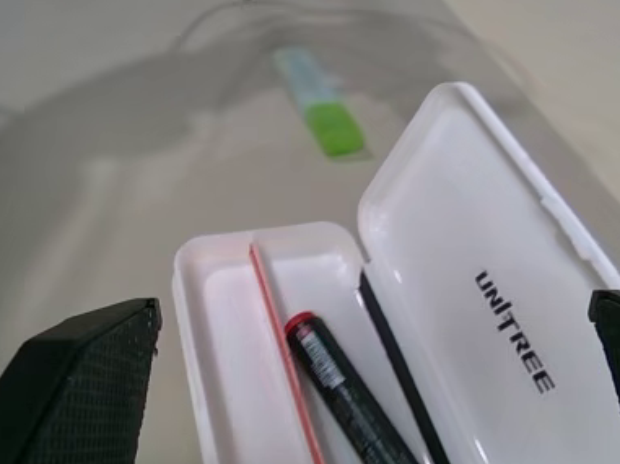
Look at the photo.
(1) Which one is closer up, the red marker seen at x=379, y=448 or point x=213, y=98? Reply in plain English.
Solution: The red marker seen at x=379, y=448.
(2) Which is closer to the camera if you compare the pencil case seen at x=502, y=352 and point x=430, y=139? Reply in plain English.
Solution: The pencil case seen at x=502, y=352 is closer to the camera.
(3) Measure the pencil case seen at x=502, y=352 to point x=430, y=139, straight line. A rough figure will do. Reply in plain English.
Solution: It comes to 4in.
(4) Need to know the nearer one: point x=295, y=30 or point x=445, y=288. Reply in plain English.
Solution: Point x=445, y=288 is closer to the camera.
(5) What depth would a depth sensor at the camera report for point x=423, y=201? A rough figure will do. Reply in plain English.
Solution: I'd say 10in.
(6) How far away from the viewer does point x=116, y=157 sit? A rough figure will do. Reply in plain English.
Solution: Point x=116, y=157 sits about 14in away.
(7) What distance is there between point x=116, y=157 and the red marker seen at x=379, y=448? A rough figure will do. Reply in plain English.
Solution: I get 8in.
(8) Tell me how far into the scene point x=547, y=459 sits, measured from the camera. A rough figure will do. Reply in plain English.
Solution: 8in or so.
